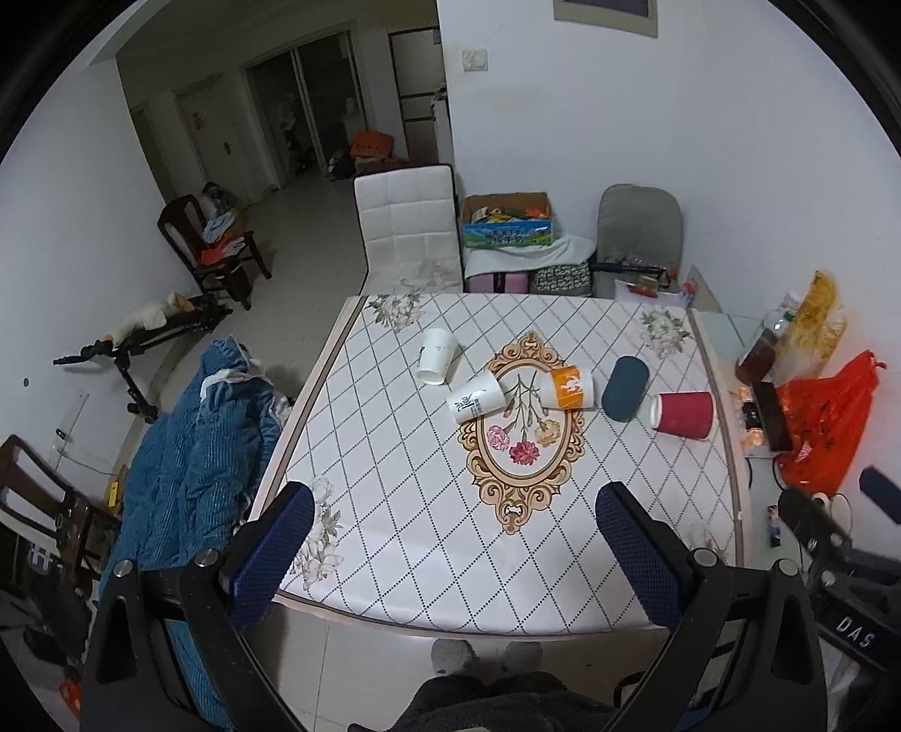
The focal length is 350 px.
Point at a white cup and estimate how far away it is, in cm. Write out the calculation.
Location: (439, 344)
Endpoints: (426, 383), (444, 329)
Size in the image = sqrt((444 - 426)^2 + (383 - 329)^2) = 57 px
Actual size ≈ 10.6 cm
Distance from the camera = focal length * actual size / size in the image = 350 * 10.6 / 57 = 65.1 cm
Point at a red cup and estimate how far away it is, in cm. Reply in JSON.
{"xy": [686, 413], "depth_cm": 48.4}
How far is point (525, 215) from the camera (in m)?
1.238
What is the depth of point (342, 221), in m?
2.719
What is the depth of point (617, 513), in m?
0.097
